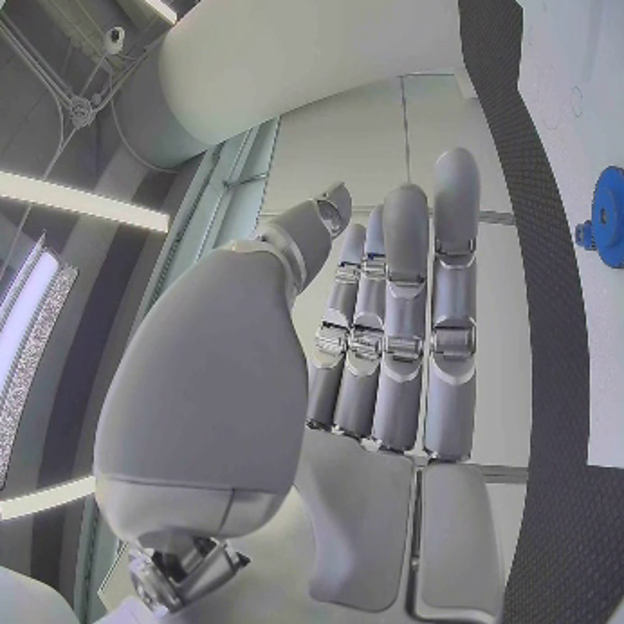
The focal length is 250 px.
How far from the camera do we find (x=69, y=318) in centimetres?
131.2

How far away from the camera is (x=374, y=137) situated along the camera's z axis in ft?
4.685

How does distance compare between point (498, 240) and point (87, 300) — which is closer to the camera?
point (498, 240)

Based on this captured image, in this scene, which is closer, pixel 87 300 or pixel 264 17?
pixel 264 17

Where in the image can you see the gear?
(617, 217)

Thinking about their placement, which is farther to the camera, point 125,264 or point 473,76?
point 125,264

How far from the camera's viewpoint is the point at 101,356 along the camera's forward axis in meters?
1.590

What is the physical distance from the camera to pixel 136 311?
1541mm

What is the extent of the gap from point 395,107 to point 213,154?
1.529 m

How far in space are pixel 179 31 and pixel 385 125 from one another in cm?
142.1

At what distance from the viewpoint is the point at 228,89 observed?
114.4 centimetres

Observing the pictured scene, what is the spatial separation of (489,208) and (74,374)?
116.25 inches

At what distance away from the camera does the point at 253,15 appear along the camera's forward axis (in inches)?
32.18

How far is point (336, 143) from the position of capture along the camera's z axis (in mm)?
1555

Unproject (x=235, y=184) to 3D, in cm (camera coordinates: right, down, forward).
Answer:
(-66.5, -89.4, 197.3)

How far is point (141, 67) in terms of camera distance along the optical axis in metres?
1.133

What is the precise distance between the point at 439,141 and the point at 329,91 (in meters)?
0.693

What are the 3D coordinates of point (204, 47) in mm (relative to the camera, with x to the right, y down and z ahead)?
(-568, -1170, 959)
